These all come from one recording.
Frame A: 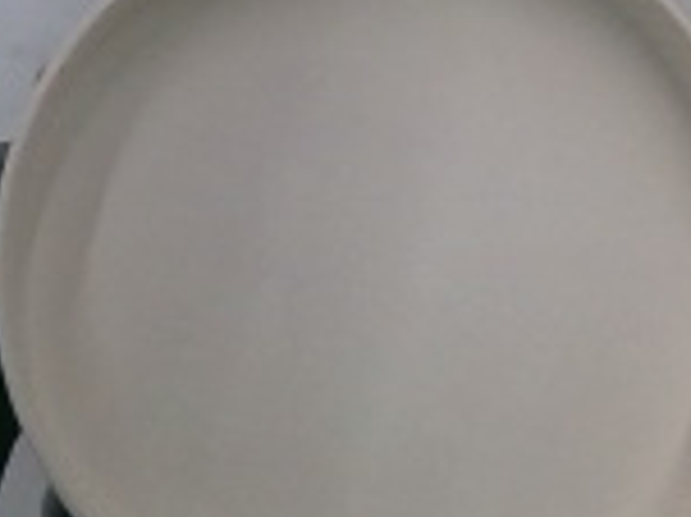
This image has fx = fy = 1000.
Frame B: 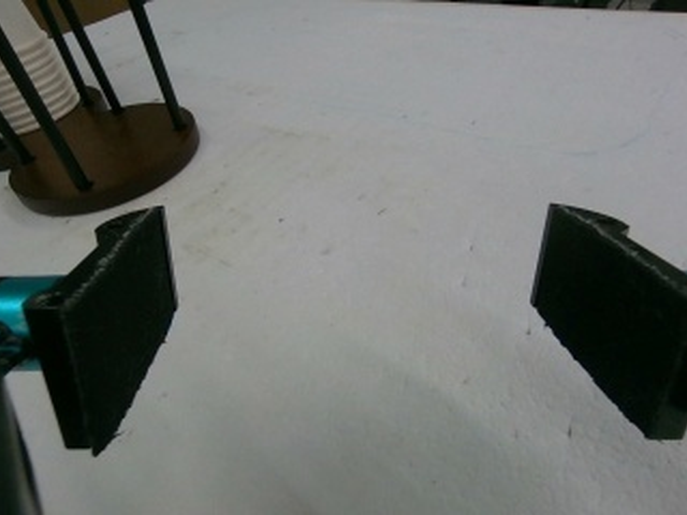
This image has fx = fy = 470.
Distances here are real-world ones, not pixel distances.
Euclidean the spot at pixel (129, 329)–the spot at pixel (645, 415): 3.5 in
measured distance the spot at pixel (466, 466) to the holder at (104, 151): 9.6 in
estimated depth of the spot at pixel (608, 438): 4.9 in
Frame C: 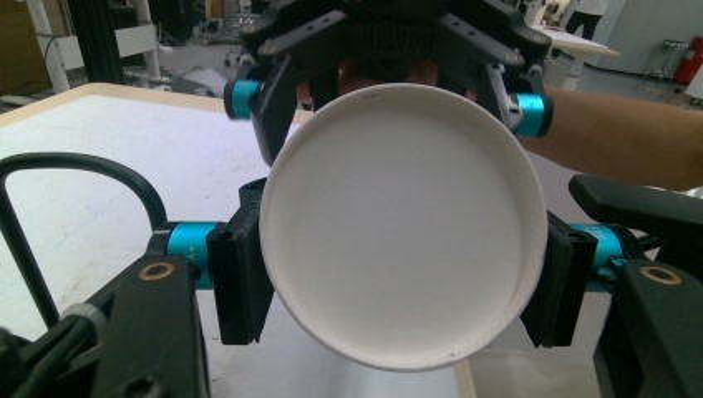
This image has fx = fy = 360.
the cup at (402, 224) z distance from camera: 2.8 in
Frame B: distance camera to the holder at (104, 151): 10.1 in
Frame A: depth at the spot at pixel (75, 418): 2.9 in
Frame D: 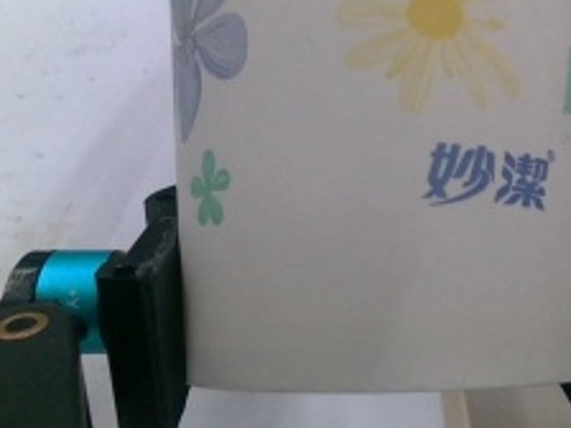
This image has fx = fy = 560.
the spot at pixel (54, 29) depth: 15.1 in
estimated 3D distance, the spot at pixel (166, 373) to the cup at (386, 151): 1.6 in
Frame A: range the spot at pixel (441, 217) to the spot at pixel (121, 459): 1.2 in
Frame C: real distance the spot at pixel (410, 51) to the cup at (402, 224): 4.8 in
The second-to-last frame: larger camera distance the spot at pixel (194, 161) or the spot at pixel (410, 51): the spot at pixel (194, 161)
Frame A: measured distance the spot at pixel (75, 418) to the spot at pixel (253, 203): 0.8 in
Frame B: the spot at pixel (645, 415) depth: 3.0 in
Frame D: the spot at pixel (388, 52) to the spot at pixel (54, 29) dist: 14.8 in
